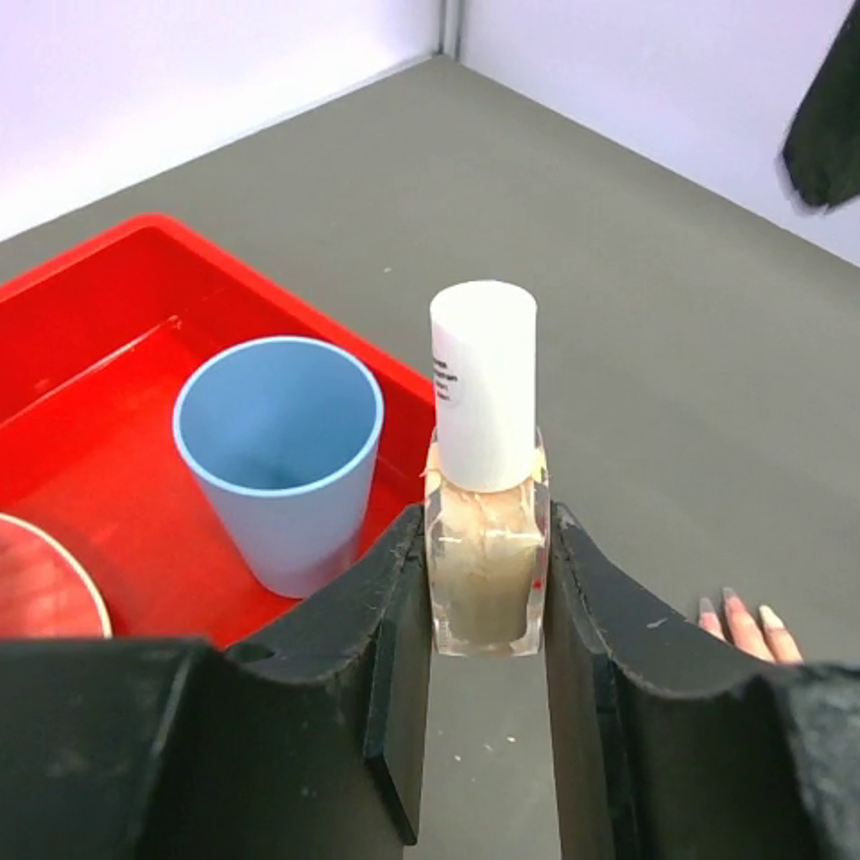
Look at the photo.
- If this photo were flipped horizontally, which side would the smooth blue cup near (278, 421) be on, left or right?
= right
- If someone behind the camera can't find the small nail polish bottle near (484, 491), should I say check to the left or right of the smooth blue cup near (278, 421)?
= right
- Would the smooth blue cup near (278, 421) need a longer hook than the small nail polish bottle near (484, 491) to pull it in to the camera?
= yes
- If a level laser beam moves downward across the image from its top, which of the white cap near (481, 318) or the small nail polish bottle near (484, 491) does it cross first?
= the white cap
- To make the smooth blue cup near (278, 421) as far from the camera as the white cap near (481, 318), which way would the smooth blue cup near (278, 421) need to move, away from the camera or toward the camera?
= toward the camera
